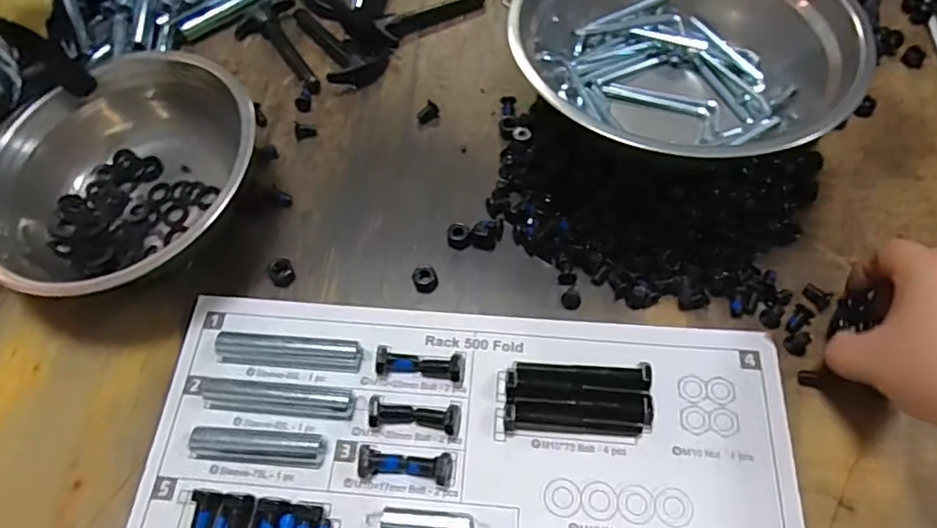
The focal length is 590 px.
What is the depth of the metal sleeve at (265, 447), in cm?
33.9
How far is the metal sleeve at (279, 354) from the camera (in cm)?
36.5
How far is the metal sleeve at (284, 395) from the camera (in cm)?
35.2
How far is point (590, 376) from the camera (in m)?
0.351
